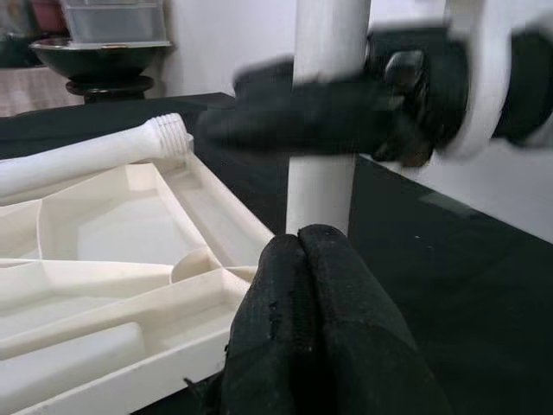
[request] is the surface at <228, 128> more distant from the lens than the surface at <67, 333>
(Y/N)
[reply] N
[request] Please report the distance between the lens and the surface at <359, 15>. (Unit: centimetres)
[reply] 14.2 cm
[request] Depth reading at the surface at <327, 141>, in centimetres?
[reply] 14.6 cm
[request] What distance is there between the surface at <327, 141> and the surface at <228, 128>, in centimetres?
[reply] 4.0 cm
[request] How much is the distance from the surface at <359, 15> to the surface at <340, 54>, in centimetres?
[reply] 1.7 cm
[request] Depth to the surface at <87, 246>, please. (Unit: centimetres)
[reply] 29.4 cm
